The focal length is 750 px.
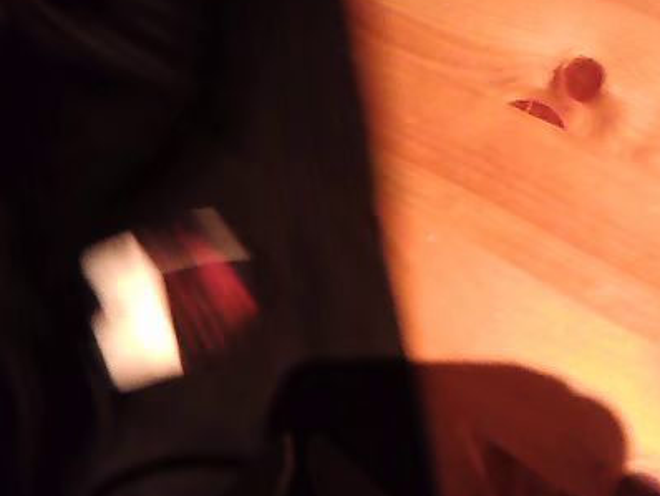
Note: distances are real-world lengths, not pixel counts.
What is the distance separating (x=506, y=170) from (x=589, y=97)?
36 mm

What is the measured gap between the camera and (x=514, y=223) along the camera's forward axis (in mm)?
242

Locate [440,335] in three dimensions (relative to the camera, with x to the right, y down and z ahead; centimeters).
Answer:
(3.3, 2.7, 23.0)

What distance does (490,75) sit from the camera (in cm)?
26.7

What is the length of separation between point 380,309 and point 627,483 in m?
0.082

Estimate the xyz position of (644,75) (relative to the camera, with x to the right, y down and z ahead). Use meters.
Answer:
(0.101, -0.055, 0.254)

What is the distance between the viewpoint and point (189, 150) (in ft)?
0.814

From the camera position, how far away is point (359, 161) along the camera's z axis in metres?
0.258

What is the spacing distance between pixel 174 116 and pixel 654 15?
16.2 centimetres

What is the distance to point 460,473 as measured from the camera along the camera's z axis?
8.24 inches

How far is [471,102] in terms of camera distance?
264mm

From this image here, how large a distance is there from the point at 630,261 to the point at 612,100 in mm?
57

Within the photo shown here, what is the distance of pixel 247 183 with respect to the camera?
0.801 feet

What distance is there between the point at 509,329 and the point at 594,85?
8.8cm

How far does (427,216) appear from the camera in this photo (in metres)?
0.250

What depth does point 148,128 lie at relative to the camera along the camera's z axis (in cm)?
24.9

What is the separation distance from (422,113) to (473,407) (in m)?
0.105

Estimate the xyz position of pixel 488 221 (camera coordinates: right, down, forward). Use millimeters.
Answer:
(50, -8, 245)
